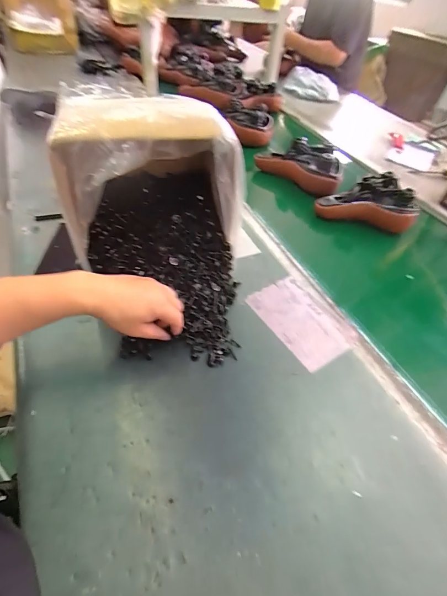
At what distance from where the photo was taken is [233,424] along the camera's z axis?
1.375ft

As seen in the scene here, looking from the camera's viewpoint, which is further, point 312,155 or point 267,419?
point 312,155

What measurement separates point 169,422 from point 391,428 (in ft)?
1.026

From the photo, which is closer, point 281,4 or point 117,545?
point 117,545

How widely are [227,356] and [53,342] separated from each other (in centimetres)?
27.8

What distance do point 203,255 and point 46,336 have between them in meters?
0.293

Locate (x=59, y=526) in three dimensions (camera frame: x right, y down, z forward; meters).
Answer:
(-0.179, 0.249, 0.337)

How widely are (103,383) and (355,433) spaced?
1.190 ft

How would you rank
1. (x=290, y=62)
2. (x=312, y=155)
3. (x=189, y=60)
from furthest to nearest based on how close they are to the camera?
(x=290, y=62) → (x=189, y=60) → (x=312, y=155)

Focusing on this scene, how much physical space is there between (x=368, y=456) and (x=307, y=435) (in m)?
0.082

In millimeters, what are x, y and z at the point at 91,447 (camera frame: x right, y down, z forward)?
(-164, 187, 385)

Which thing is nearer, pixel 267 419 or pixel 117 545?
pixel 117 545

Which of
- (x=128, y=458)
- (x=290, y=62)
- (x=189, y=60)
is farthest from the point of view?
(x=290, y=62)

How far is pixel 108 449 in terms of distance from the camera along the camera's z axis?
1.269 feet

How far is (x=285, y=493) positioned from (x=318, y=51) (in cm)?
182.6

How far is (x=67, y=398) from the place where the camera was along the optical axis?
426 mm

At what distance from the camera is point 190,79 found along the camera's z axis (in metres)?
1.435

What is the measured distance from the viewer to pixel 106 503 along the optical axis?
35.0 cm

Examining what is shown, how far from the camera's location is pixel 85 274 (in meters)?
0.409

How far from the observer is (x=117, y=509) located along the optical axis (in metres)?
0.347

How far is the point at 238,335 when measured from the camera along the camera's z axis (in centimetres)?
52.2

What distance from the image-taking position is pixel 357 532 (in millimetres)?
349

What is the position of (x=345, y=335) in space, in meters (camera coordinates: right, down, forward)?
(0.215, 0.065, 0.543)
